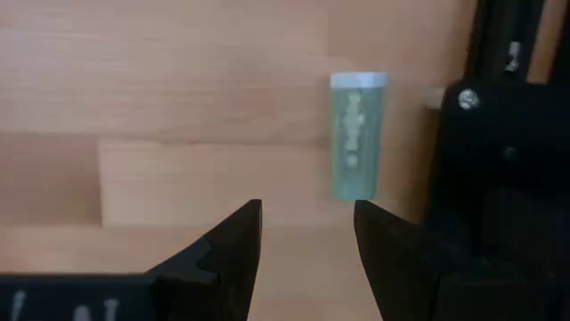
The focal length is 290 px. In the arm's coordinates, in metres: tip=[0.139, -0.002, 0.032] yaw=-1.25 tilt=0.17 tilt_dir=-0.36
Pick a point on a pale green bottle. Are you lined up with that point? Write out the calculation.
Pale green bottle: pixel (359, 134)
Where the gripper would land: (293, 173)
Gap right in the image ≈ 0.031 m
Gap up in the image ≈ 0.023 m
Image right, in the arm's axes = (cos(yaw), sin(yaw)) = (cos(-1.25), sin(-1.25)) = (0.315, -0.949)
Image up, in the arm's axes = (-sin(yaw), cos(yaw)) = (0.949, 0.315)
Move = gap right × image right + gap up × image up = 0.031 × (0.315, -0.949) + 0.023 × (0.949, 0.315) = (0.032, -0.022) m
Goal = tip + move = (0.139, -0.002) + (0.032, -0.022) = (0.171, -0.024) m
Length of the move = √(0.032² + (-0.022)²) = 0.039 m
Lined up (within 0.02 m)? 0.039 ≥ 0.02, so no
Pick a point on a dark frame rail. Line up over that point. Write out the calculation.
Dark frame rail: pixel (498, 152)
Where the gripper would land: (293, 173)
Gap right in the image ≈ 0.098 m
Gap up in the image ≈ 0.015 m
Image right, in the arm's axes = (cos(yaw), sin(yaw)) = (cos(-1.25), sin(-1.25)) = (0.315, -0.949)
Image up, in the arm's axes = (-sin(yaw), cos(yaw)) = (0.949, 0.315)
Move = gap right × image right + gap up × image up = 0.098 × (0.315, -0.949) + 0.015 × (0.949, 0.315) = (0.045, -0.088) m
Goal = tip + move = (0.139, -0.002) + (0.045, -0.088) = (0.184, -0.090) m
Length of the move = √(0.045² + (-0.088)²) = 0.099 m
Already lined up (within 0.02 m)? 0.099 ≥ 0.02, so no
